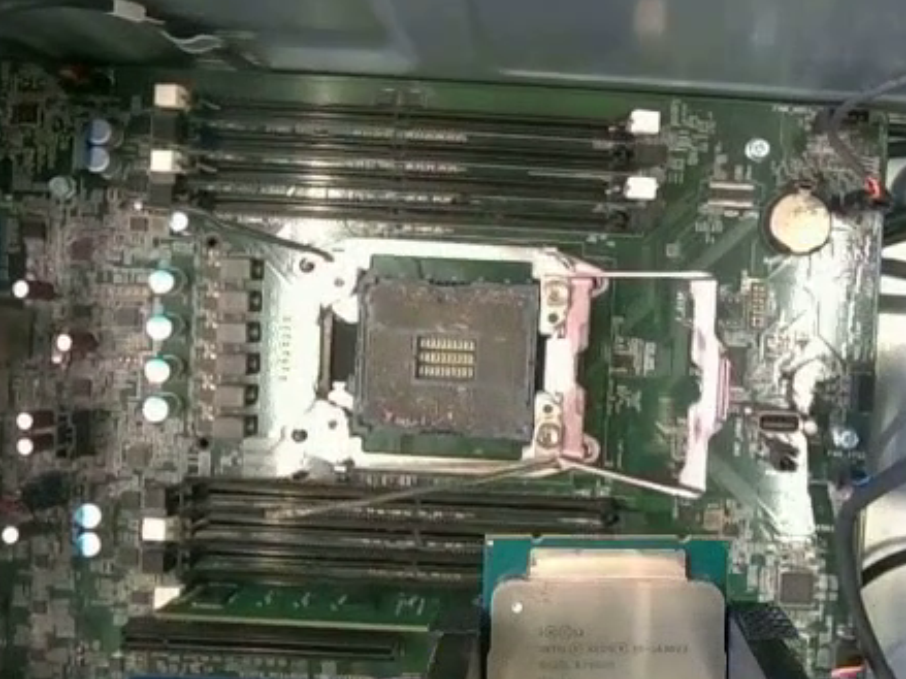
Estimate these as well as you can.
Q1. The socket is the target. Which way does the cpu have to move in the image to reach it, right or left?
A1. left

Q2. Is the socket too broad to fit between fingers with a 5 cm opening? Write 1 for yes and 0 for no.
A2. 1

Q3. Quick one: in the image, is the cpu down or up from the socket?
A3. down

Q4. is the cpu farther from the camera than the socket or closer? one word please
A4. closer

